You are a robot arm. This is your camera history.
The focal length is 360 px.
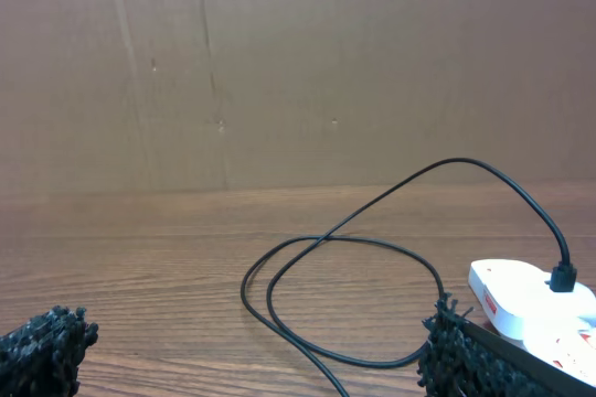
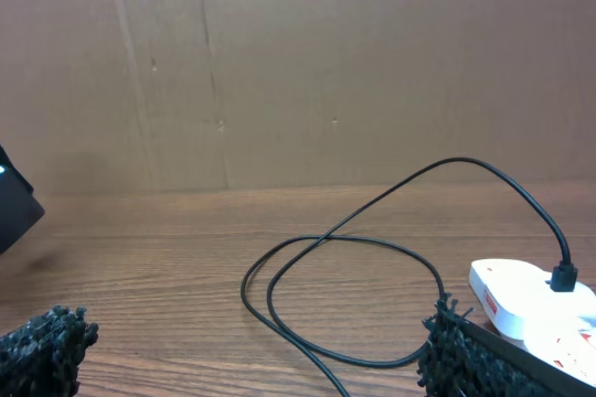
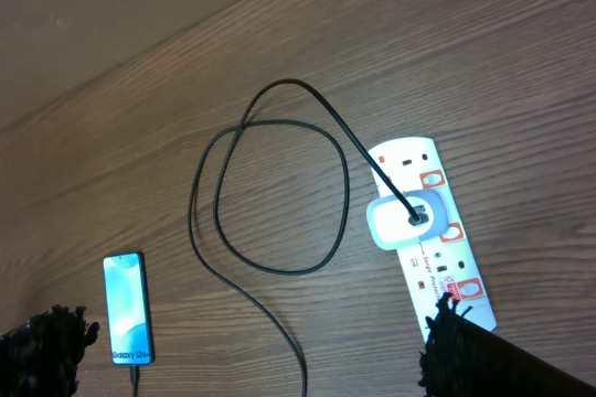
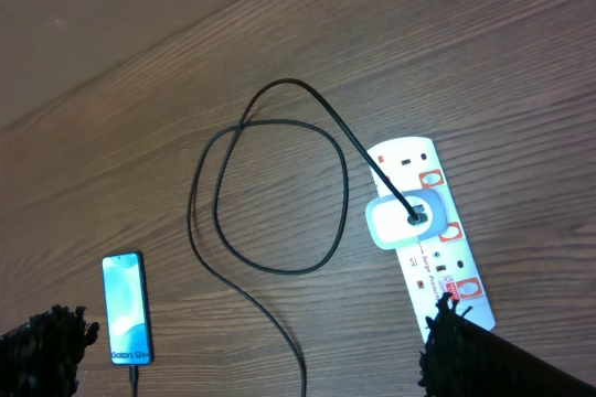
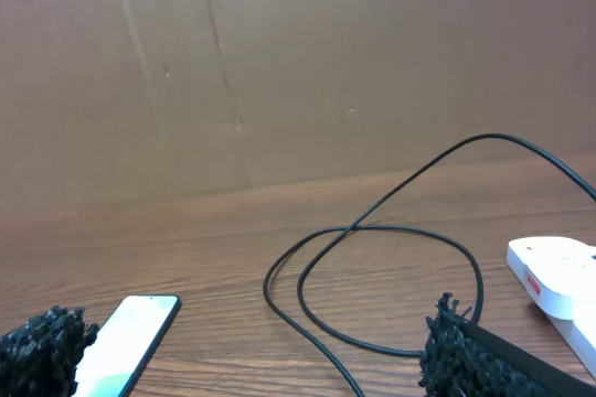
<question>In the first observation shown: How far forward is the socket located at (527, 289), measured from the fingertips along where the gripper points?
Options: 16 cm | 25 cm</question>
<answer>16 cm</answer>
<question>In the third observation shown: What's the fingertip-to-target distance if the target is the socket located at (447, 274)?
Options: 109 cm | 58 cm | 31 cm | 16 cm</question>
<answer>31 cm</answer>
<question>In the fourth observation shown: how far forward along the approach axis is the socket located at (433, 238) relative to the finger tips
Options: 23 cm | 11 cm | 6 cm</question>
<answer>23 cm</answer>
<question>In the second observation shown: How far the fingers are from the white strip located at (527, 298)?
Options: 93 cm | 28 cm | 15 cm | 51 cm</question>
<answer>28 cm</answer>
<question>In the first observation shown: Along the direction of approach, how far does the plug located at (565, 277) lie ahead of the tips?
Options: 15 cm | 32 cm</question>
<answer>15 cm</answer>
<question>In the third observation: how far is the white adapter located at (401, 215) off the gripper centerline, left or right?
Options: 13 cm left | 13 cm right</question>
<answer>13 cm right</answer>
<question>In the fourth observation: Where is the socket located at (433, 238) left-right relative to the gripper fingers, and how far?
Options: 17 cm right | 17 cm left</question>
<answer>17 cm right</answer>
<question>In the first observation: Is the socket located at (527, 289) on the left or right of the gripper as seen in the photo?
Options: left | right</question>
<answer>right</answer>
